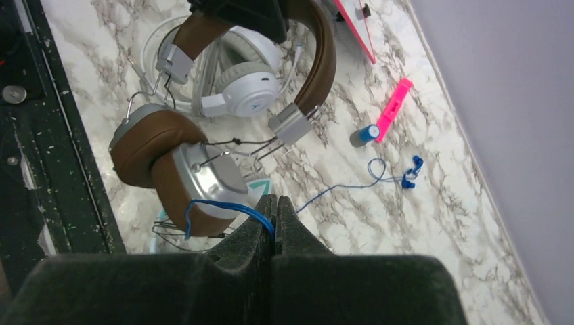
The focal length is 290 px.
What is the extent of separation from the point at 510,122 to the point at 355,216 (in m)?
0.361

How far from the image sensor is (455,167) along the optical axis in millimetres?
641

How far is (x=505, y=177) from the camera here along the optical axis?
62.1cm

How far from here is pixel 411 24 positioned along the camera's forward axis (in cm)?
67.8

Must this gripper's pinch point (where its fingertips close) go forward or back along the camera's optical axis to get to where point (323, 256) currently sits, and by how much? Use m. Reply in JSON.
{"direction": "back", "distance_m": 0.116}

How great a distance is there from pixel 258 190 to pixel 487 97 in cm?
50.7

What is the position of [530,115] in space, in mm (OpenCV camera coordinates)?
(448, -91, 538)

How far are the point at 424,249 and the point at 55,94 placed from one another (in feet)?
2.332

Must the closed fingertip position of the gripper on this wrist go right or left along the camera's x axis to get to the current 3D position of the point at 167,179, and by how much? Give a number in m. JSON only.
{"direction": "left", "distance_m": 0.085}

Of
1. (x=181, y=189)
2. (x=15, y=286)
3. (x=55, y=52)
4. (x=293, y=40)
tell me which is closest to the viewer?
(x=181, y=189)

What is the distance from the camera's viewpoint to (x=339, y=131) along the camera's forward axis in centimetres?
57.9

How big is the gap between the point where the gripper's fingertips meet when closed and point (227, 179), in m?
0.091

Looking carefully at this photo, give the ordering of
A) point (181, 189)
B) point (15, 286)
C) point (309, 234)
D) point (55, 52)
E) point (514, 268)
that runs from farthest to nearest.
point (514, 268) → point (55, 52) → point (15, 286) → point (181, 189) → point (309, 234)

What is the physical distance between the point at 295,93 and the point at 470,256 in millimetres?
498

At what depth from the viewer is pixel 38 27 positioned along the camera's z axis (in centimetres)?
46.7

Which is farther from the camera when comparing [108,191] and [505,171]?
[505,171]

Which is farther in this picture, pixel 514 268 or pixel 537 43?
pixel 514 268

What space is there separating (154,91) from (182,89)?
0.162ft

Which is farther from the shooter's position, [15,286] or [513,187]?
[513,187]

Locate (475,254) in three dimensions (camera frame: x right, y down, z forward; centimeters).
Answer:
(39.6, 19.2, 61.6)

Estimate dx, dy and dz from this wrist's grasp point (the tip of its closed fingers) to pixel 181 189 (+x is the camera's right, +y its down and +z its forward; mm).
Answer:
(-73, -1, 65)

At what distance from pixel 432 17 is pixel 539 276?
61.3 centimetres

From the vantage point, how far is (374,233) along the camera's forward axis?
1.846 ft

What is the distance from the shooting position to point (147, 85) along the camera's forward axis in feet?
1.623

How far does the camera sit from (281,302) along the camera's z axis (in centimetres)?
3.0

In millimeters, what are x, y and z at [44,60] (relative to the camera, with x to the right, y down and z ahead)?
(-388, -165, 461)

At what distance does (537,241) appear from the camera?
0.605 m
